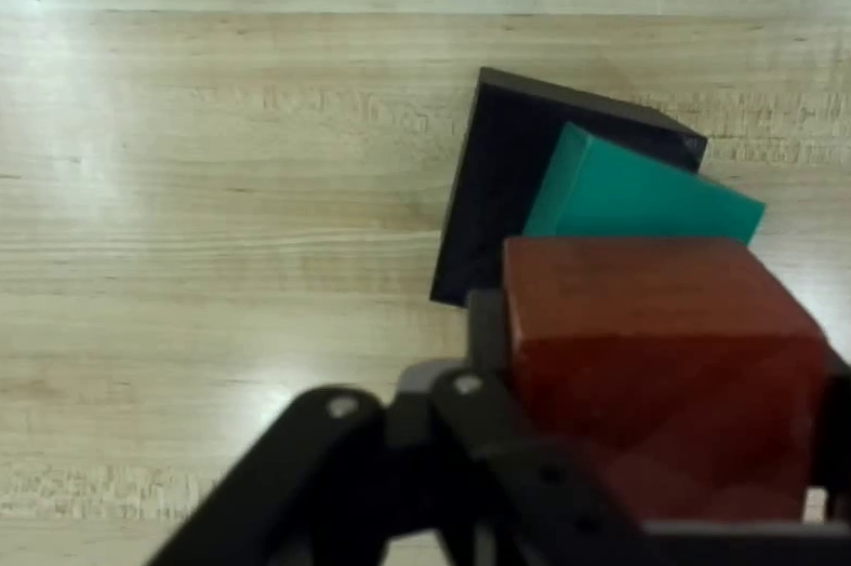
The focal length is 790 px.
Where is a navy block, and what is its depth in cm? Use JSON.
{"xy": [522, 107], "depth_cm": 22.0}
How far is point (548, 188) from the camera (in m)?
0.211
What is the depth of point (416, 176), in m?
0.296
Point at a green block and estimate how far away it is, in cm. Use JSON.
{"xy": [613, 193], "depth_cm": 18.2}
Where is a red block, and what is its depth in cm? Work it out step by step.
Pixel: (672, 348)
Opposite edges: (514, 379), (825, 379)
Apparent span = 825 - 514 = 311 px
Actual span ≈ 5.2 cm
Distance = focal length * actual span / apparent span = 790 * 5.2 / 311 = 13.2 cm
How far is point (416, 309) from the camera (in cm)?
31.2
